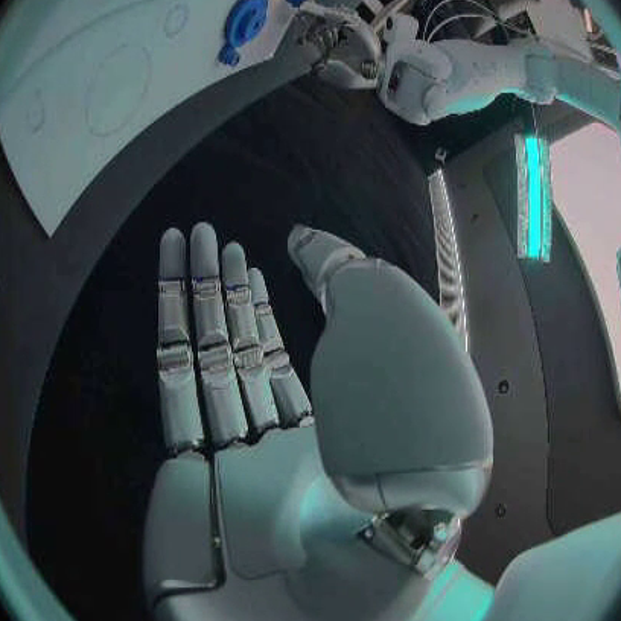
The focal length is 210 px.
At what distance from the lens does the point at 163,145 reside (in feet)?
0.608

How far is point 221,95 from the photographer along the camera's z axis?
0.228 meters

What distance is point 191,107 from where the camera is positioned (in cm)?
18.4

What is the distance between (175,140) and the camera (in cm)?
20.5

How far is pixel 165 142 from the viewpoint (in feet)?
0.606

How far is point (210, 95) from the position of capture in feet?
0.668

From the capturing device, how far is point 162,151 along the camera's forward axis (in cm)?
19.1

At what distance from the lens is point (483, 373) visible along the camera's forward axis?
3.646 feet

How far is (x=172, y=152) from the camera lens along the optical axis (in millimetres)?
218
